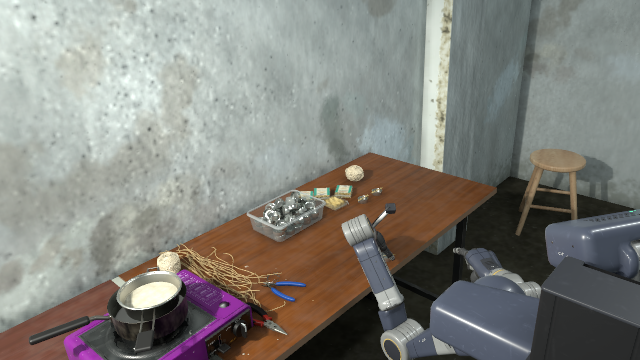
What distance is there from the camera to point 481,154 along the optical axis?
3.213 metres

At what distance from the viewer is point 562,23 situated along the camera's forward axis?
3.089 metres

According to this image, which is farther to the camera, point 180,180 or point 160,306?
point 180,180

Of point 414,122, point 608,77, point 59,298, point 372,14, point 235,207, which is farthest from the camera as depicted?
point 608,77

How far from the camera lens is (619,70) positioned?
9.722 ft

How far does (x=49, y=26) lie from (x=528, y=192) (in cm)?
273.9

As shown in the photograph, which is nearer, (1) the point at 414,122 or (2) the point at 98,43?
(2) the point at 98,43

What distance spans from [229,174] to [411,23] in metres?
1.148

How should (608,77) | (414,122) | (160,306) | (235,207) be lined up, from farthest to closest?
(608,77) > (414,122) > (235,207) > (160,306)

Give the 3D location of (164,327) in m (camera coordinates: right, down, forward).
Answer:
(-0.332, 0.315, 1.068)

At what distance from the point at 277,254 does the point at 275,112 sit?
0.542m

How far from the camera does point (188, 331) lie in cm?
112.2

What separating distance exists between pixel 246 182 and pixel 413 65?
107.4 centimetres

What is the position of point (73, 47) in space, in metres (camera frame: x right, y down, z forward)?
(-0.611, -0.329, 1.239)

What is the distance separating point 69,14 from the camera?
1212 mm

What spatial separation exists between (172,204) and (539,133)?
8.955 ft

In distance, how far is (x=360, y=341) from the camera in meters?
2.220

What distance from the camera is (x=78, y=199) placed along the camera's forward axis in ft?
4.420

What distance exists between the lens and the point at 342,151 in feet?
7.024

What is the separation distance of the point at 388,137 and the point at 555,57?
154.1 cm

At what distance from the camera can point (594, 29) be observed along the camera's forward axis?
2.980 metres

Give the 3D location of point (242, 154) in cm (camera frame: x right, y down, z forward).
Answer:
(-26.9, -8.8, 173.2)

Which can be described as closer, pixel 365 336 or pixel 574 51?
pixel 365 336
